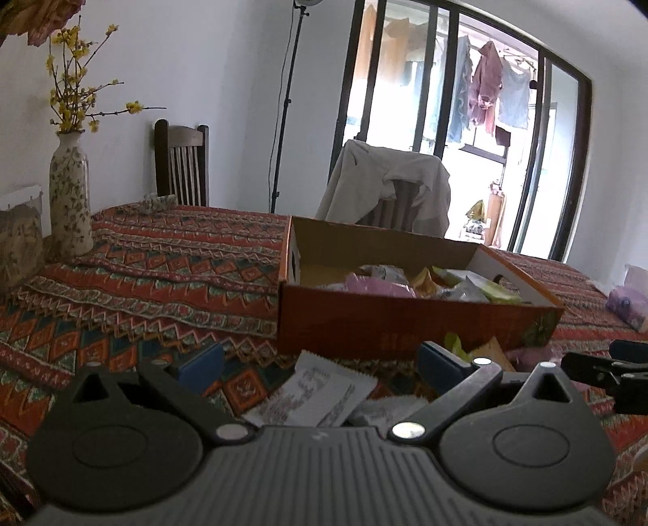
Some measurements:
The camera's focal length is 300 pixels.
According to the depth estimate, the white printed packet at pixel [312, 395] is 20.1 centimeters from the camera.
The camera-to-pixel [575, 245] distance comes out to 210.2 centimeters.
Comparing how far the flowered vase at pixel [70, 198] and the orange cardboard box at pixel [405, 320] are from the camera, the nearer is the orange cardboard box.
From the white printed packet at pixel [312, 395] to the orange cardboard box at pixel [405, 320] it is 10.1 centimeters.
